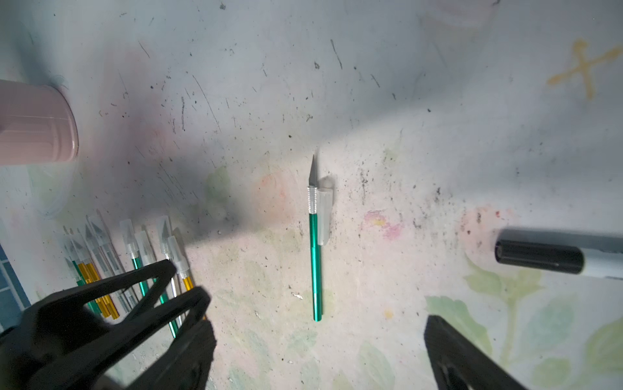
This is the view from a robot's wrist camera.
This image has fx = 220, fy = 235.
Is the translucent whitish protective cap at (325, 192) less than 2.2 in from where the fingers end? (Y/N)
N.
